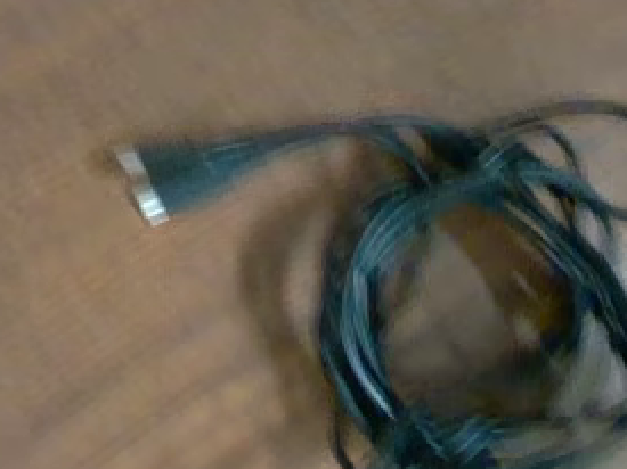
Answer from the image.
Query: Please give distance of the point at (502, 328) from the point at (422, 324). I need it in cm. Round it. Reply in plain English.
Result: Around 3 cm, point to point.
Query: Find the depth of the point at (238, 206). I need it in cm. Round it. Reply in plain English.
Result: Roughly 24 cm from the viewpoint.
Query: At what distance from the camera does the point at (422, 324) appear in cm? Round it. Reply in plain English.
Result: The camera is 24 cm from the point at (422, 324).
